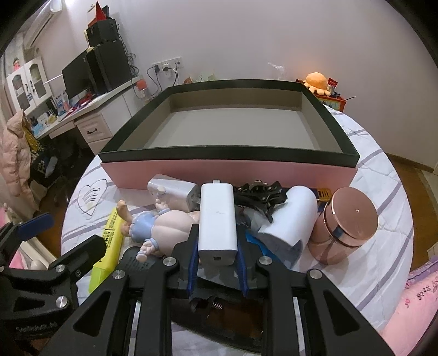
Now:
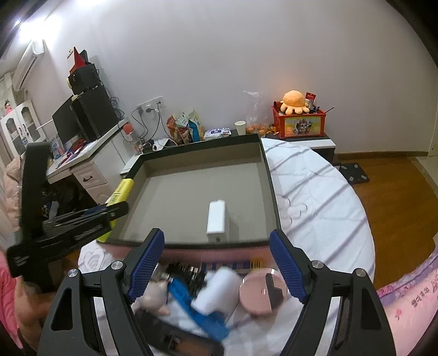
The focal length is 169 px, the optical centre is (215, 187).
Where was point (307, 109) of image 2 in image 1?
[328, 93]
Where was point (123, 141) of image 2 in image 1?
[134, 97]
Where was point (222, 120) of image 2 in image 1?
hidden
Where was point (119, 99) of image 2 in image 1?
[136, 56]
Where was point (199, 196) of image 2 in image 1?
[238, 128]
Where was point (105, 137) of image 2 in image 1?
[116, 90]
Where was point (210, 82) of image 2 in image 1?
[234, 49]
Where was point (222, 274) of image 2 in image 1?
[302, 191]
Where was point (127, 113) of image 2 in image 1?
[143, 71]
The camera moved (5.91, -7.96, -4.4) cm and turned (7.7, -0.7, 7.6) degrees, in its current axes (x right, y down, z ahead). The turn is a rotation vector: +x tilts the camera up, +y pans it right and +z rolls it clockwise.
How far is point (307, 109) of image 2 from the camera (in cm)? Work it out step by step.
Same point in image 1: (328, 93)
Lens distortion: too large to triangulate
Depth ≈ 85.7 cm
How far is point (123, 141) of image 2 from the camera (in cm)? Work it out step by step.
Same point in image 1: (134, 97)
Lens distortion: too large to triangulate
Depth ≈ 115.3 cm
